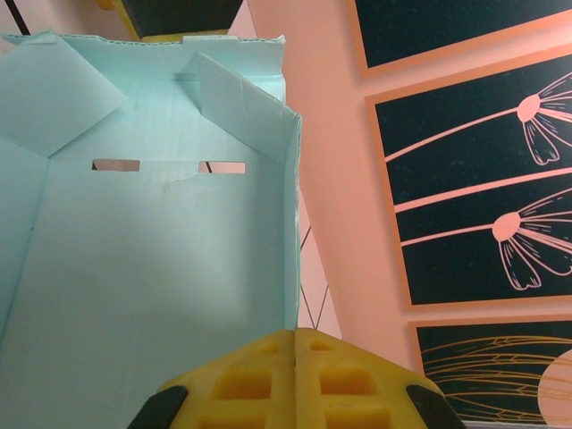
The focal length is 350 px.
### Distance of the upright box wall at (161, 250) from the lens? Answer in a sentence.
Looking through the camera, the upright box wall at (161, 250) is about 0.140 m away.

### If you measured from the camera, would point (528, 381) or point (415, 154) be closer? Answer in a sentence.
Depth-wise, of point (528, 381) and point (415, 154), the nearer is point (415, 154).

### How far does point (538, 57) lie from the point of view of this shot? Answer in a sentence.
Point (538, 57) sits 0.376 m from the camera.

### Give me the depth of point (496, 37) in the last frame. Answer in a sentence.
Looking through the camera, point (496, 37) in the last frame is about 0.379 m away.

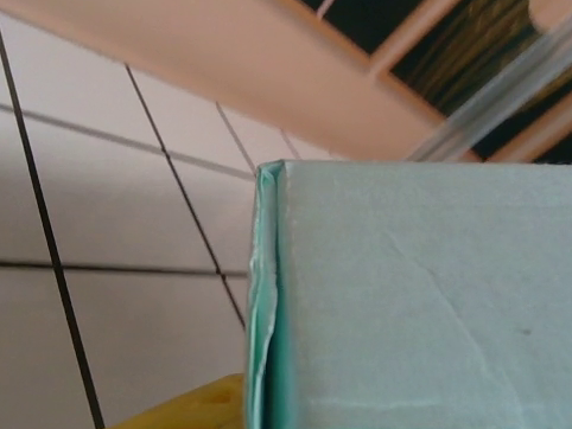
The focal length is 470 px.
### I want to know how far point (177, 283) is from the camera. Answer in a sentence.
In this image, the depth of point (177, 283) is roughly 0.241 m.

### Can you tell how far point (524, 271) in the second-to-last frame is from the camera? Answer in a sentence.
As far as I can tell, point (524, 271) in the second-to-last frame is 0.475 m from the camera.

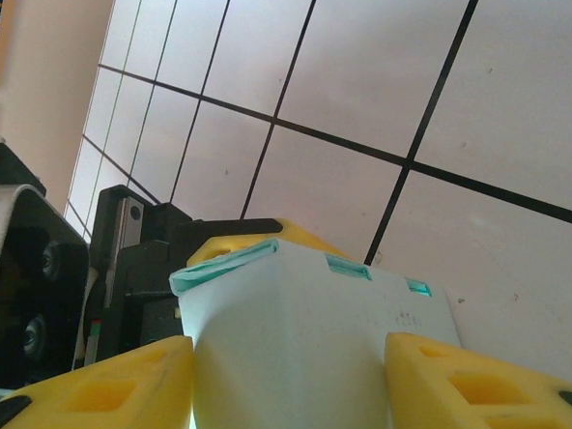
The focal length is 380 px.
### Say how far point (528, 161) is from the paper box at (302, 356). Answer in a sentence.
The distance of point (528, 161) from the paper box at (302, 356) is about 0.110 m.

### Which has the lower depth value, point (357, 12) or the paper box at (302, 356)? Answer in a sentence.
Comparing point (357, 12) and the paper box at (302, 356), the smaller distance from the camera belongs to the paper box at (302, 356).

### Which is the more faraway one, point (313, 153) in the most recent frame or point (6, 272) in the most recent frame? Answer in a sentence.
Out of point (313, 153) in the most recent frame and point (6, 272) in the most recent frame, the one further from the camera is point (313, 153) in the most recent frame.

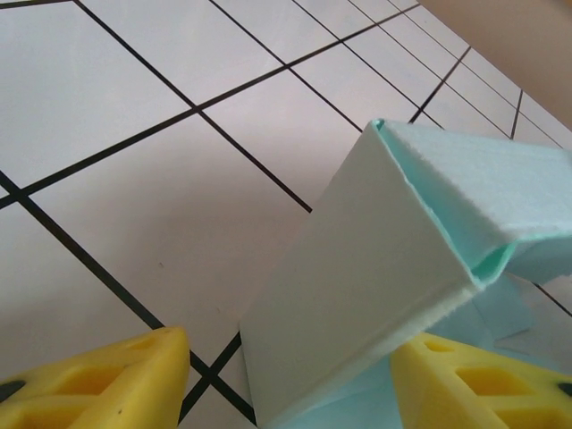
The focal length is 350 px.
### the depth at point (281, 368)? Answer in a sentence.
The distance from the camera to point (281, 368) is 0.110 m.

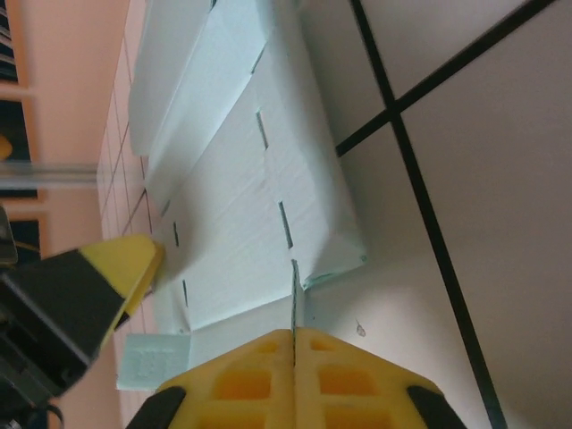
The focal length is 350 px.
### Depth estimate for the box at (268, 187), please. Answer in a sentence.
The estimated depth of the box at (268, 187) from the camera is 0.154 m.

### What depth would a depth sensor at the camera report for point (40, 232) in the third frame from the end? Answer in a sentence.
The depth of point (40, 232) in the third frame from the end is 0.096 m.

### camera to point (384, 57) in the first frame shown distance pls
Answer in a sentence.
From the lens, point (384, 57) in the first frame shown is about 0.414 m away.

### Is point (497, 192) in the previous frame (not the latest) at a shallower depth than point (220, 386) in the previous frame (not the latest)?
yes

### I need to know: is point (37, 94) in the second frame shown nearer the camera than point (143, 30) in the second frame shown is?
yes

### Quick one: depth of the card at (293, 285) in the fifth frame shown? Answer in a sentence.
The camera depth at the card at (293, 285) in the fifth frame shown is 0.137 m.

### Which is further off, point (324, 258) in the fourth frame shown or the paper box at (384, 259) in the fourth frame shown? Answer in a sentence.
Between point (324, 258) in the fourth frame shown and the paper box at (384, 259) in the fourth frame shown, the more distant from the lens is point (324, 258) in the fourth frame shown.

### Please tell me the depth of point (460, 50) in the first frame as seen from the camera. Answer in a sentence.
Measured from the camera, point (460, 50) in the first frame is 0.392 m away.

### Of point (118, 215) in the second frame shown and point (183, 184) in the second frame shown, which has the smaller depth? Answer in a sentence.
The nearer to the camera, of point (118, 215) in the second frame shown and point (183, 184) in the second frame shown, is point (118, 215) in the second frame shown.

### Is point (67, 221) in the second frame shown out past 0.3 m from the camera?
no

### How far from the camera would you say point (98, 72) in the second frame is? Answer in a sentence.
The distance between the lens and point (98, 72) in the second frame is 0.327 m.

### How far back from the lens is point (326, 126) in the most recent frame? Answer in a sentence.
The estimated depth of point (326, 126) in the most recent frame from the camera is 0.124 m.

